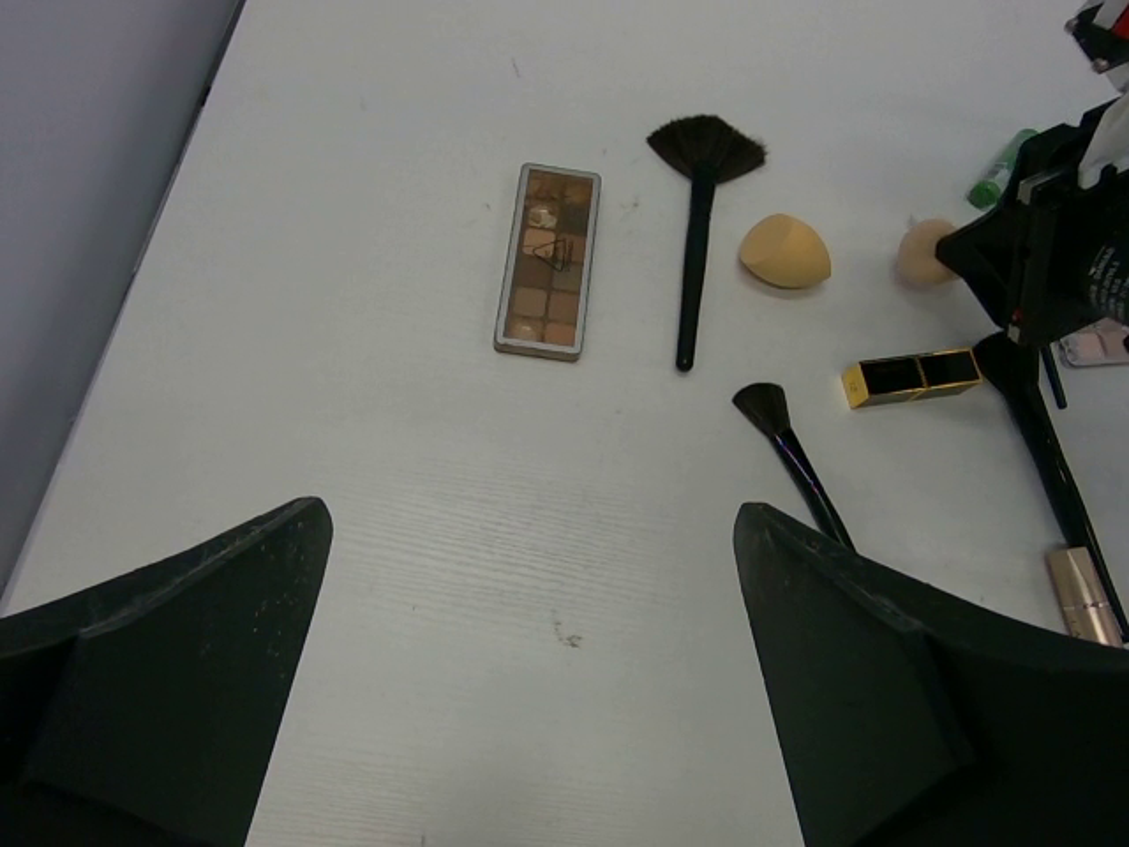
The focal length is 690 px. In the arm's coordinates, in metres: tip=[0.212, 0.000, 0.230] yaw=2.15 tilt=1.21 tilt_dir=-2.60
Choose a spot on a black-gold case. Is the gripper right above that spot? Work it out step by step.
Black-gold case: pixel (911, 374)
Where the gripper would land: (507, 604)
Error right in the picture ≈ 0.229 m
Error up in the picture ≈ 0.129 m
Picture right, in the arm's axes = (cos(yaw), sin(yaw)) = (cos(2.15), sin(2.15)) = (-0.547, 0.837)
Picture up, in the arm's axes = (-sin(yaw), cos(yaw)) = (-0.837, -0.547)
Move = error right × picture right + error up × picture up = 0.229 × (-0.547, 0.837) + 0.129 × (-0.837, -0.547) = (-0.233, 0.121) m
New position = tip + move = (0.212, 0.000) + (-0.233, 0.121) = (-0.021, 0.121) m
Distance to move = √((-0.233)² + 0.121²) = 0.263 m
Lined up (within 0.02 m)? 0.263 ≥ 0.02, so no
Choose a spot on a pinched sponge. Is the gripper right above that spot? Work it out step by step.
Pinched sponge: pixel (921, 253)
Where the gripper would land: (507, 604)
Error right in the picture ≈ 0.242 m
Error up in the picture ≈ 0.204 m
Picture right, in the arm's axes = (cos(yaw), sin(yaw)) = (cos(2.15), sin(2.15)) = (-0.547, 0.837)
Picture up, in the arm's axes = (-sin(yaw), cos(yaw)) = (-0.837, -0.547)
Move = error right × picture right + error up × picture up = 0.242 × (-0.547, 0.837) + 0.204 × (-0.837, -0.547) = (-0.303, 0.091) m
New position = tip + move = (0.212, 0.000) + (-0.303, 0.091) = (-0.091, 0.091) m
Distance to move = √((-0.303)² + 0.091²) = 0.316 m
Lined up (within 0.02 m)? 0.316 ≥ 0.02, so no
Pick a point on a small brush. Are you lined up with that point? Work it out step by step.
Small brush: pixel (789, 450)
Where the gripper would land: (507, 604)
Error right in the picture ≈ 0.158 m
Error up in the picture ≈ 0.086 m
Picture right, in the arm's axes = (cos(yaw), sin(yaw)) = (cos(2.15), sin(2.15)) = (-0.547, 0.837)
Picture up, in the arm's axes = (-sin(yaw), cos(yaw)) = (-0.837, -0.547)
Move = error right × picture right + error up × picture up = 0.158 × (-0.547, 0.837) + 0.086 × (-0.837, -0.547) = (-0.158, 0.085) m
New position = tip + move = (0.212, 0.000) + (-0.158, 0.085) = (0.054, 0.085) m
Distance to move = √((-0.158)² + 0.085²) = 0.179 m
Lined up (within 0.02 m)? 0.179 ≥ 0.02, so no
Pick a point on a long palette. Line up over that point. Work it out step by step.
Long palette: pixel (547, 260)
Where the gripper would land: (507, 604)
Error right in the picture ≈ 0.020 m
Error up in the picture ≈ 0.203 m
Picture right, in the arm's axes = (cos(yaw), sin(yaw)) = (cos(2.15), sin(2.15)) = (-0.547, 0.837)
Picture up, in the arm's axes = (-sin(yaw), cos(yaw)) = (-0.837, -0.547)
Move = error right × picture right + error up × picture up = 0.020 × (-0.547, 0.837) + 0.203 × (-0.837, -0.547) = (-0.181, -0.094) m
New position = tip + move = (0.212, 0.000) + (-0.181, -0.094) = (0.031, -0.094) m
Distance to move = √((-0.181)² + (-0.094)²) = 0.204 m
Lined up to begin with (within 0.02 m)? 0.204 ≥ 0.02, so no
